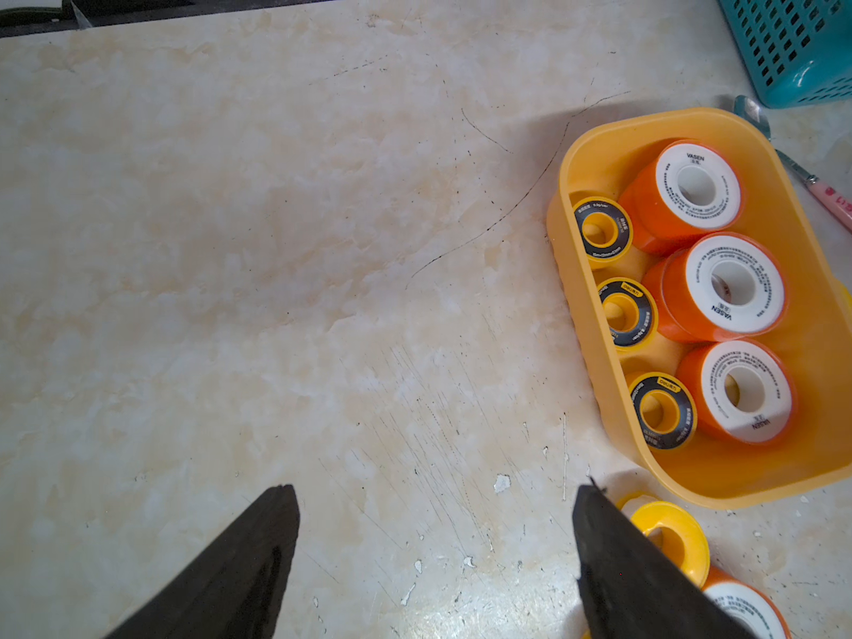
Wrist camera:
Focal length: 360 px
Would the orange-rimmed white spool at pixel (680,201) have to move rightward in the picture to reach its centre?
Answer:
no
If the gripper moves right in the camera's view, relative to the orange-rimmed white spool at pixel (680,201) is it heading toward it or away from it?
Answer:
toward it
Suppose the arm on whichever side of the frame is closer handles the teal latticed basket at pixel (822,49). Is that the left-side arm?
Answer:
no
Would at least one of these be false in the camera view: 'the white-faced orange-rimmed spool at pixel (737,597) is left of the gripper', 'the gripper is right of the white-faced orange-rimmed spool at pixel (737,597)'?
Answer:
yes
